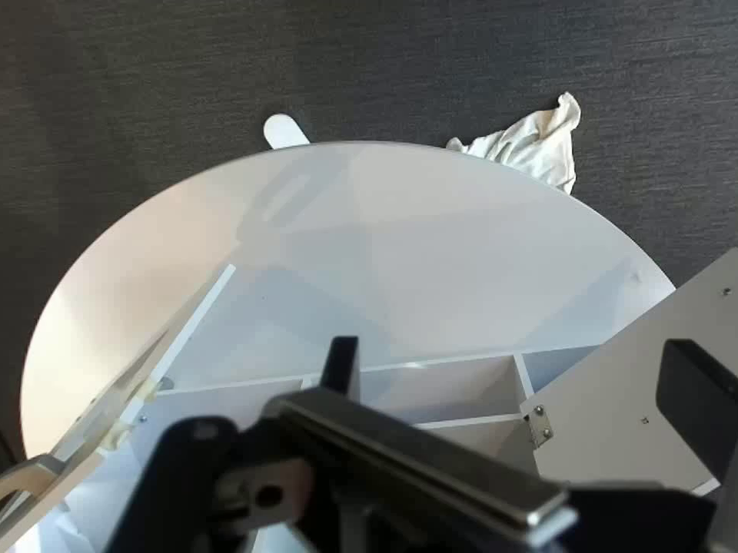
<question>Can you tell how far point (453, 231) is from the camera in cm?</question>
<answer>64.3 cm</answer>
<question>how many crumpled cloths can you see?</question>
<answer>There is one crumpled cloth.</answer>
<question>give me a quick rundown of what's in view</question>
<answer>A white unit with compartments and open panels sits on a large rounded white surface, with a dark textured background beyond it. A crumpled white cloth and a white round-ended piece stick out past the curved edge. Black gripper parts block much of the bottom of the view.</answer>
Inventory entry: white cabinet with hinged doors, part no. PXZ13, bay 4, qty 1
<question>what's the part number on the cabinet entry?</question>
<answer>The part number is PXZ13.</answer>
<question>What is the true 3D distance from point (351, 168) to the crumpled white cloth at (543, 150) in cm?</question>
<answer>84.6 cm</answer>
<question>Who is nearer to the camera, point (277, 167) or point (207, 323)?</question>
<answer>Point (277, 167)</answer>
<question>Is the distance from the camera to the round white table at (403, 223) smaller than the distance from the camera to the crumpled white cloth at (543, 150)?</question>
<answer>Yes</answer>
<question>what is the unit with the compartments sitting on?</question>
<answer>It's on the large rounded white surface.</answer>
